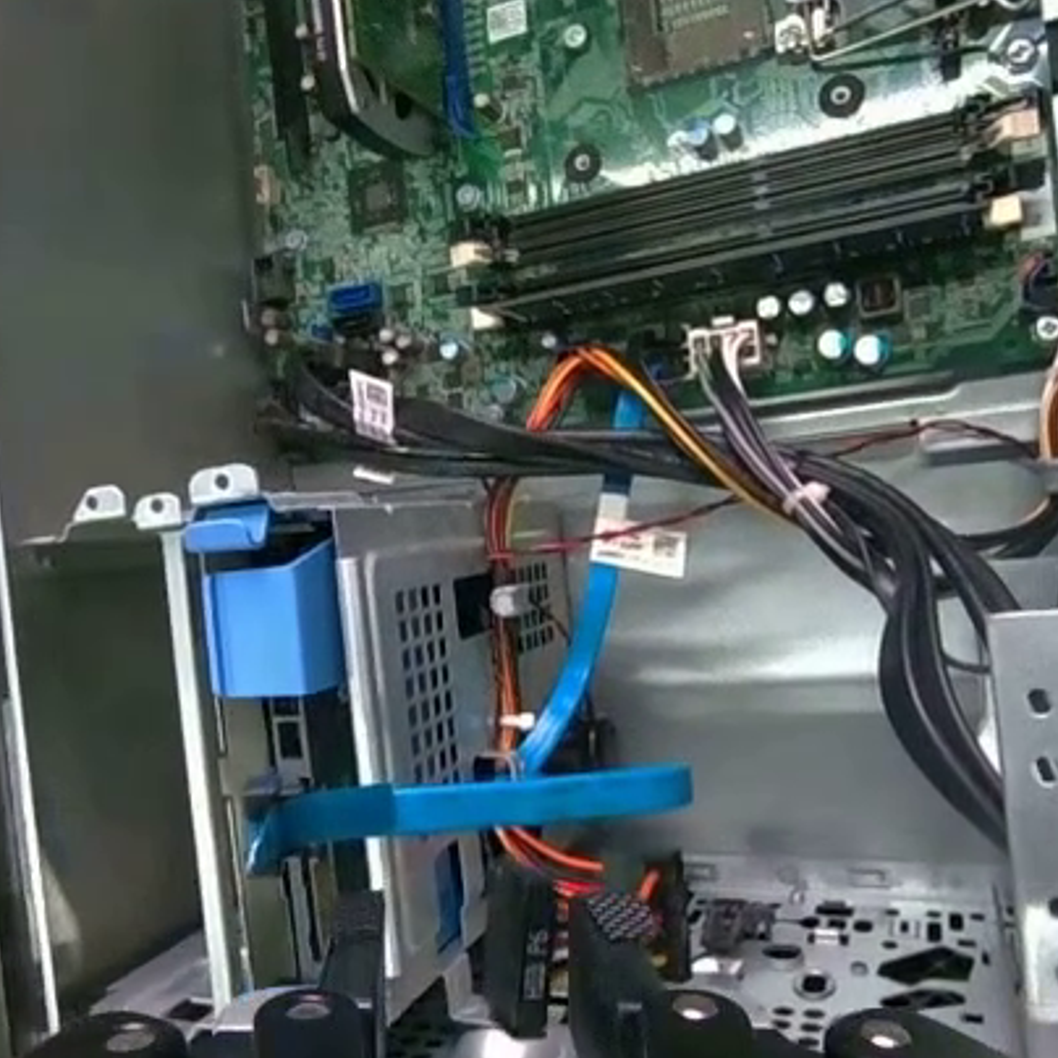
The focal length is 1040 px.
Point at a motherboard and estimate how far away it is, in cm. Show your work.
Pixel: (645, 127)
Edges: (255, 157), (1054, 157)
Size in the image = 1054 - 255 = 799 px
Actual size ≈ 24.8 cm
Distance = focal length * actual size / size in the image = 1040 * 24.8 / 799 = 32.3 cm
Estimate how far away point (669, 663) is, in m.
0.334
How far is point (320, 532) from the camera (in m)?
0.224
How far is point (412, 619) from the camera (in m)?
0.239
